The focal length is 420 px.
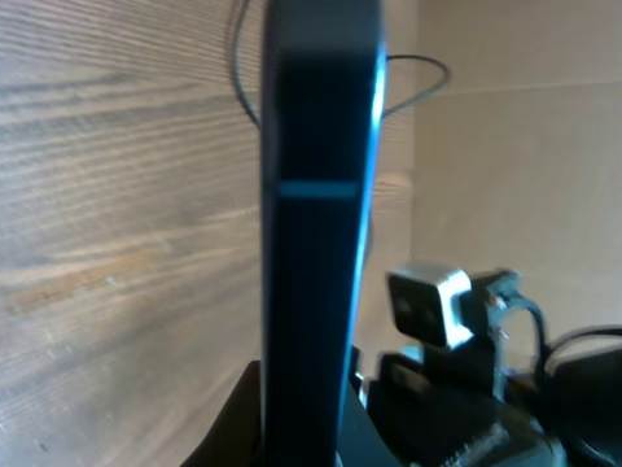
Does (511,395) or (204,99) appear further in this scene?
(204,99)

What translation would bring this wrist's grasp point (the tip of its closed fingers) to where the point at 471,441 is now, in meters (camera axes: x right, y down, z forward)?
(0.083, 0.065, 0.110)

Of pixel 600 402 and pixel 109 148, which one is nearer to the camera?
pixel 600 402

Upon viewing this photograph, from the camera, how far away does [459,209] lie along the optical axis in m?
0.946

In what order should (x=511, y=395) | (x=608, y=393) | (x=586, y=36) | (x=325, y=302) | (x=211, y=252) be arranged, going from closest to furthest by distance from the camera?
(x=325, y=302) → (x=608, y=393) → (x=511, y=395) → (x=211, y=252) → (x=586, y=36)

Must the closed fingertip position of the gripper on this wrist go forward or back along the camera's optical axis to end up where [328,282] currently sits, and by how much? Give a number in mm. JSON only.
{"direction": "back", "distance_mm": 44}

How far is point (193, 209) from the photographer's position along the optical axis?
0.374m

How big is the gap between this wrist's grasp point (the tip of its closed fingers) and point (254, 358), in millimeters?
403

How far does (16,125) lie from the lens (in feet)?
0.776

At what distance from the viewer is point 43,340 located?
261 millimetres

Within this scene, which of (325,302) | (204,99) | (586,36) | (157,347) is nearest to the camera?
(325,302)

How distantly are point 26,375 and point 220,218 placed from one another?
20.8cm

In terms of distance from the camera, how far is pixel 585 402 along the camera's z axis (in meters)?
0.244

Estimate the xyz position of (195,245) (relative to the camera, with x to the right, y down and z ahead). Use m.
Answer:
(-0.106, 0.011, 0.379)

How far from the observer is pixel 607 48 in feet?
2.602

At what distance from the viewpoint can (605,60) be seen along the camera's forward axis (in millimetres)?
796

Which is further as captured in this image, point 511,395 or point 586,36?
point 586,36

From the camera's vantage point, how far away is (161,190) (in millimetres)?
338

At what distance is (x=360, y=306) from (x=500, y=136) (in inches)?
18.19

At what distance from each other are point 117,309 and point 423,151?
0.801 metres

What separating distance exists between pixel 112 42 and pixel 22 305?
18.9 centimetres

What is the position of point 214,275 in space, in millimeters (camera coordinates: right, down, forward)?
(-94, 41, 405)

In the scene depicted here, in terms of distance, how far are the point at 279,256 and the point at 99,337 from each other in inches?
11.83

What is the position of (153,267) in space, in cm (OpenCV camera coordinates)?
(-13.0, 2.8, 33.8)

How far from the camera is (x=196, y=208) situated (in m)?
0.375

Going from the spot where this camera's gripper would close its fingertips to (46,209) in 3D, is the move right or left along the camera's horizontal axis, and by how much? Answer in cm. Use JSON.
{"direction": "left", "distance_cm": 16.1}

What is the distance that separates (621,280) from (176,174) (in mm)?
858
